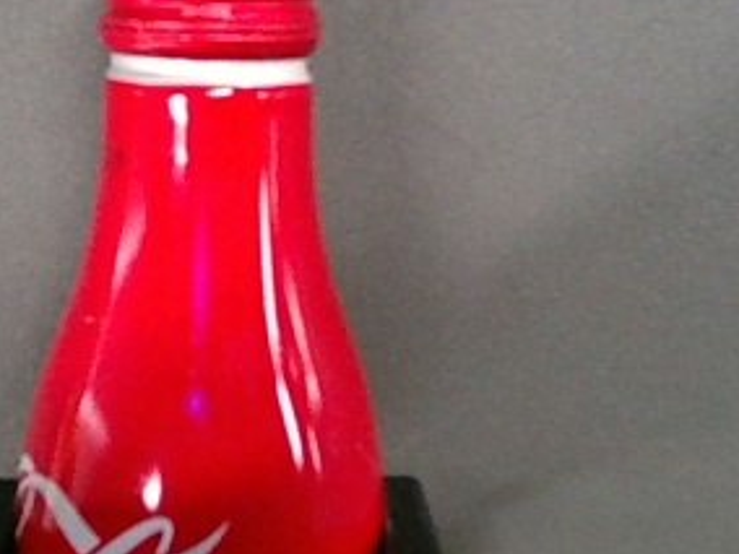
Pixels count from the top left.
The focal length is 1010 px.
What's the length of the vector from pixel (196,227) to the coke bottle at (201,420)? Report lengths in cm. Leave out the unit.
2.3
what's the real distance pixel (461,373) to pixel (126,485)
Report lengths in cm. Leave out the unit.
6.6
how far away is pixel (196,227) from the camera in this shot
Report lengths in cm. Leave out the unit.
12.1
Find the depth of the coke bottle at (201,420). Report lengths in cm. Leave out the unit.
12.2
Give me the difference in range between pixel (618,144) and pixel (126,485), the first being farther. Report lengths in cm. Leave out the unit.
4.3
